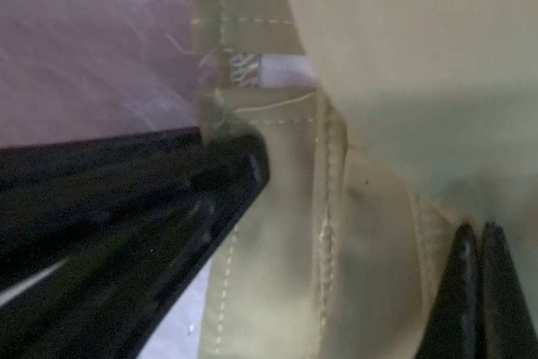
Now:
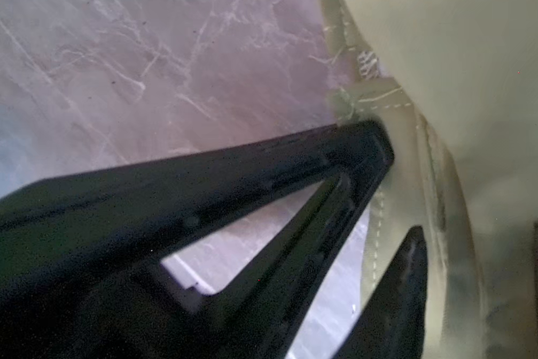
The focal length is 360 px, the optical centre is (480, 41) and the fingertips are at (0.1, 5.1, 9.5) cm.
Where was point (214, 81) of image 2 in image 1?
[4, 24]
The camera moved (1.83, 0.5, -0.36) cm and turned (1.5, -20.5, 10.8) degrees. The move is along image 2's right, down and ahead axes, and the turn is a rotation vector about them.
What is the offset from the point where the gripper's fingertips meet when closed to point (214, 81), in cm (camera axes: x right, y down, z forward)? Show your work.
In image 1: (4, 24)
Lens distortion: small
With the camera's turn undone = (4, 24) rotated by (-1.5, 20.5, -10.8) degrees = (255, 91)
Parallax in x = 255 - 214 = 41 px
Pixels from centre = 255 - 480 = -225 px
Depth = (focal length · move right - pixels from centre · move ahead) / parallax = (360 · 1.83 - (-225) · (-0.36)) / 41 = (658.8 - 81) / 41 = 577.8 / 41 = 14.1 cm
Right of the camera = (x - centre x) · depth / focal length = (214 - 480) · 14.1 / 360 = -10.4 cm
Down from the camera = (y - centre y) · depth / focal length = (81 - 41) · 14.1 / 360 = 1.6 cm
Offset = (right, down, depth) - fingertips = (-10.4, 1.6, 14.1) - (0.1, 5.1, 9.5) = (-10.5, -3.5, 4.6) cm
Is that point where the fingertips would close? no
